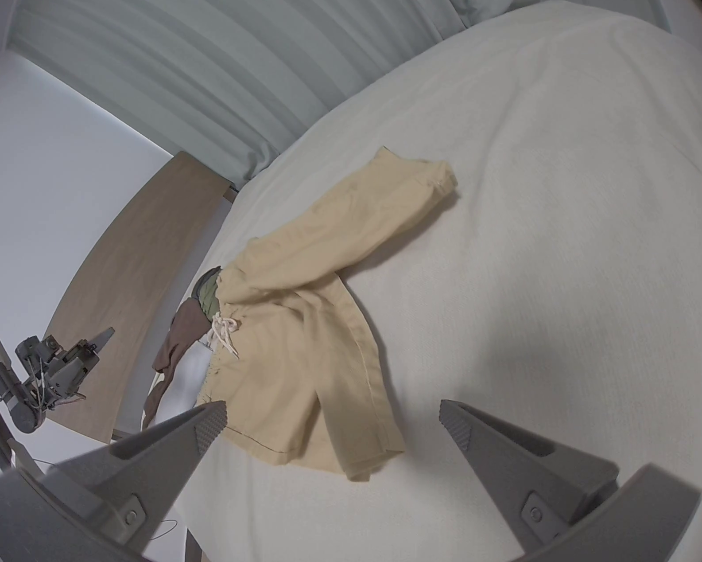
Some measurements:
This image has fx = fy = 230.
> How far away from the viewer does the spot at (303, 89) sit? A rough figure will do. Don't use digits.
thirty-five inches
> What depth would a depth sensor at the camera report for the spot at (376, 274)? A rough figure will do. Don't use digits.
nine inches
> Taking the spot at (279, 170) as the closer one, how much farther is the spot at (188, 173)? A rough figure will do. Don't use digits.
eight inches
> How far does the camera sit from the spot at (475, 207)? A rough figure will do. Don't use digits.
seven inches
> does the spot at (218, 444) sit further than 20 inches away from the lens
Answer yes or no.
no
> I want to know how far the spot at (236, 489) is from the camera. A rough figure will do. Don't use digits.
eight inches
